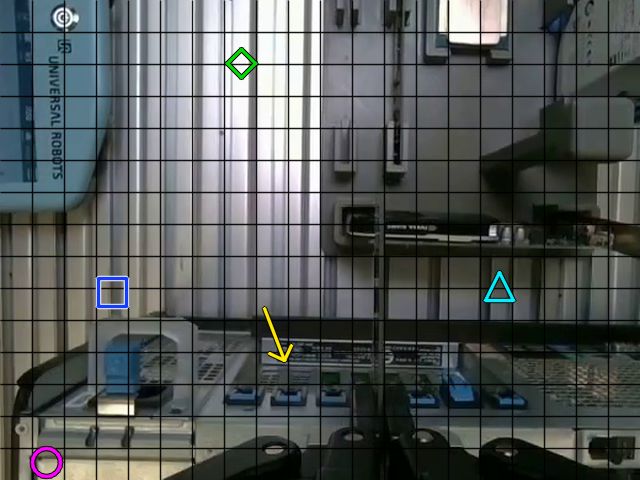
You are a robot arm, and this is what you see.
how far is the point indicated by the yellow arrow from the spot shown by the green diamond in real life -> The distance of the spot shown by the green diamond from the point indicated by the yellow arrow is about 220mm.
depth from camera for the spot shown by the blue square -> The depth at the spot shown by the blue square is 364mm.
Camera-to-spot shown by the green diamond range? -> From where the picture was taken, the spot shown by the green diamond is about 364mm away.
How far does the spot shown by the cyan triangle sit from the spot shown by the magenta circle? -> The distance of the spot shown by the magenta circle from the spot shown by the cyan triangle is about 307mm.
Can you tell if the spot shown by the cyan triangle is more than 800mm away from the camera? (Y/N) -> N
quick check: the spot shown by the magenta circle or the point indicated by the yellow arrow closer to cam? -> Checking the spot shown by the magenta circle against the point indicated by the yellow arrow, the one with less depth is the spot shown by the magenta circle.
